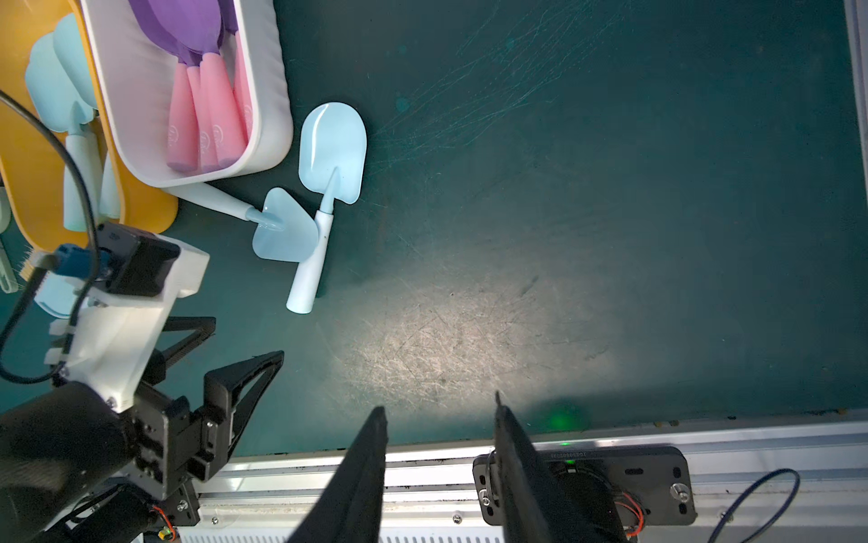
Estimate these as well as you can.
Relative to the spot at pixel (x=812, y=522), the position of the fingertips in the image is higher.
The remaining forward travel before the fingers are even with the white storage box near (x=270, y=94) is 24.1 cm.
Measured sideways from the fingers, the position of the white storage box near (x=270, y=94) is 14.8 cm left.
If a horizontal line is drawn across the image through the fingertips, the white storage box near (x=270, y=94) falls above it.
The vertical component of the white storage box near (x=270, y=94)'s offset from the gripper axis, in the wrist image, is 8.9 cm up.
